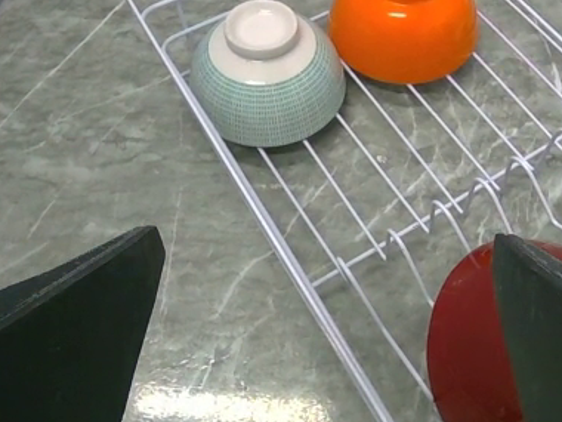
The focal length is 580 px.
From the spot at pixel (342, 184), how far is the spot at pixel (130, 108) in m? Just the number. 0.171
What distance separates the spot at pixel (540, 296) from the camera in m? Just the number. 0.107
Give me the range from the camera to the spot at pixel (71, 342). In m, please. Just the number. 0.111
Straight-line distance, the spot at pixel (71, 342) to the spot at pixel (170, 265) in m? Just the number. 0.280
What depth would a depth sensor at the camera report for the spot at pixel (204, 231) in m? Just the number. 0.398
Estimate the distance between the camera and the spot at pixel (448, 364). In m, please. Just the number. 0.263
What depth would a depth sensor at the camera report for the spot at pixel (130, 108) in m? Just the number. 0.447
